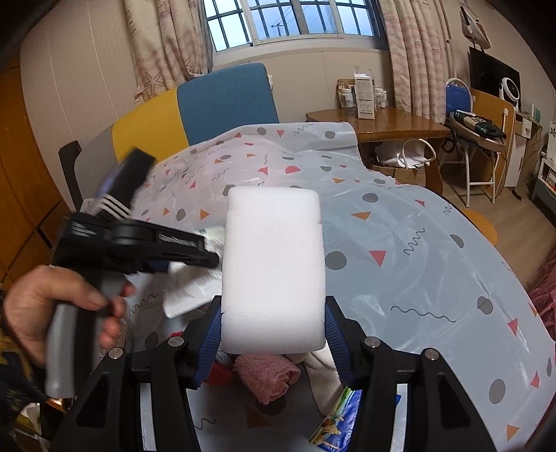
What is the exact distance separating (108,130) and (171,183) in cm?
59.4

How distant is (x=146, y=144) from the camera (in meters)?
0.75

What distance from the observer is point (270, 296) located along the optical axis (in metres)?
0.11

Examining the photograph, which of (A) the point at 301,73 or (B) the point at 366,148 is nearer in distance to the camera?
(B) the point at 366,148

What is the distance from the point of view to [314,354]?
0.572 ft

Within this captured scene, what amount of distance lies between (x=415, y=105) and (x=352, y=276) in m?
1.17

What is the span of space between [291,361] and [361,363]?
0.418 ft

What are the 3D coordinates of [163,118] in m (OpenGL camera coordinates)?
(-0.466, 0.527, -0.706)

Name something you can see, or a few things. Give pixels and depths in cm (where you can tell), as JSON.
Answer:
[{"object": "packet", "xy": [189, 289], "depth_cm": 18.7}, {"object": "wooden side table", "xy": [382, 125], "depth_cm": 63.7}, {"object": "rolled pink towel", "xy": [268, 377], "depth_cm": 16.0}, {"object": "white sponge block", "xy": [273, 264], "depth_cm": 11.5}, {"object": "cream cloth", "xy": [323, 376], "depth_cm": 17.4}, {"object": "blue printed pack", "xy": [342, 421]}]

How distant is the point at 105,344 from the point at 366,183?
50.2 cm

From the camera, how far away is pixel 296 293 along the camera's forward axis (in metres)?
0.11

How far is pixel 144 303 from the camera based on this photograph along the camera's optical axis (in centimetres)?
30.1

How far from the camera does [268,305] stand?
0.11 meters

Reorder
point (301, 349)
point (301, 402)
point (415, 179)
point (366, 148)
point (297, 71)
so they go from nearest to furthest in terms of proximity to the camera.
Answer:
point (301, 349), point (301, 402), point (415, 179), point (366, 148), point (297, 71)

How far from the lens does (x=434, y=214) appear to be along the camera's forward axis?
0.984ft

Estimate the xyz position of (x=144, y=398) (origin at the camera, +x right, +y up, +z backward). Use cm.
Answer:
(-16.5, -20.0, -18.1)

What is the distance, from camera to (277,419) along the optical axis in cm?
15.6

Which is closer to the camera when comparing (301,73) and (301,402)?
(301,402)
